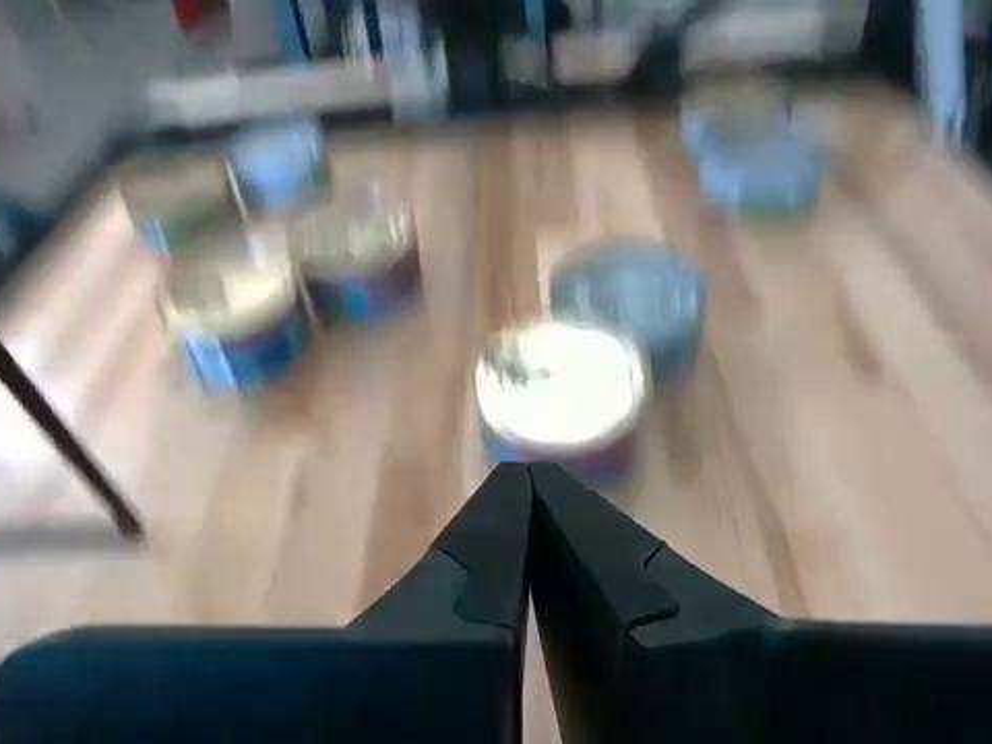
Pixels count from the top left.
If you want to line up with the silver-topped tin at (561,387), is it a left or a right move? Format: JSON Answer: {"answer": "right"}
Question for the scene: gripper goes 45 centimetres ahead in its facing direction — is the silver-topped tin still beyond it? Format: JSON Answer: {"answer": false}
